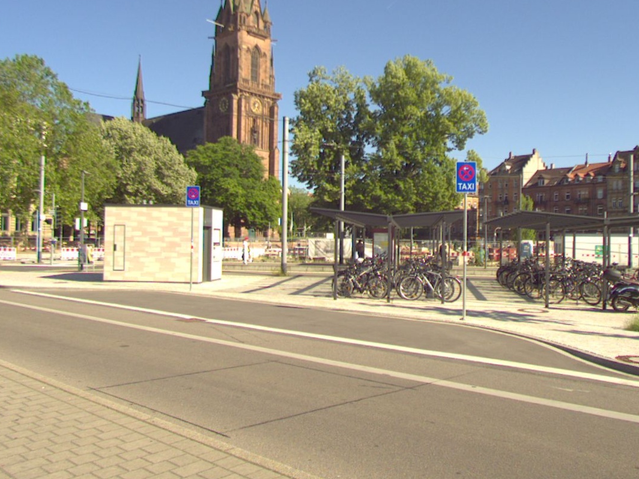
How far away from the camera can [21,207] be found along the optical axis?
6304cm

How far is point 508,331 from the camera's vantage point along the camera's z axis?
10.5 meters

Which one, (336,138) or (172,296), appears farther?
(336,138)

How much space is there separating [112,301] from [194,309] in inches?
130

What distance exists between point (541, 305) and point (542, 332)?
647 cm

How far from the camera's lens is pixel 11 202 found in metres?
66.1

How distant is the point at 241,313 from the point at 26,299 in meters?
7.52

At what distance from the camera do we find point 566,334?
10.6 metres

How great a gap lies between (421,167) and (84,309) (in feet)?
183

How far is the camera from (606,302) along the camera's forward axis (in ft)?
57.4

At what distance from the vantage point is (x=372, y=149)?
65.8 metres

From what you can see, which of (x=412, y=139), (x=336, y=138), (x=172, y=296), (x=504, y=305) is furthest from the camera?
(x=336, y=138)

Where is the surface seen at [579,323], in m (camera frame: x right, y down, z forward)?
(5.66, 1.79, 12.81)

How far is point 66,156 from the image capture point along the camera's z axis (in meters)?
64.5

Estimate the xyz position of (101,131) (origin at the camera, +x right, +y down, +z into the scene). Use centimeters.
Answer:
(-2624, -1275, 7343)

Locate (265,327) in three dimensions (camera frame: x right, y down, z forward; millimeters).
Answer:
(-1013, 1621, 11478)

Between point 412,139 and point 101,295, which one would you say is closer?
point 101,295

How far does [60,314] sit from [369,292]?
7960mm

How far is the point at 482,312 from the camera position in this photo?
1476 centimetres

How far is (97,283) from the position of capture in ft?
79.4

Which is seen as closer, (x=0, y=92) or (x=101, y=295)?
(x=101, y=295)

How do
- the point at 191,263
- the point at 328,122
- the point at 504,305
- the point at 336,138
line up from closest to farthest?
the point at 504,305 → the point at 191,263 → the point at 336,138 → the point at 328,122

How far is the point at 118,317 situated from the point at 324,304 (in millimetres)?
5223
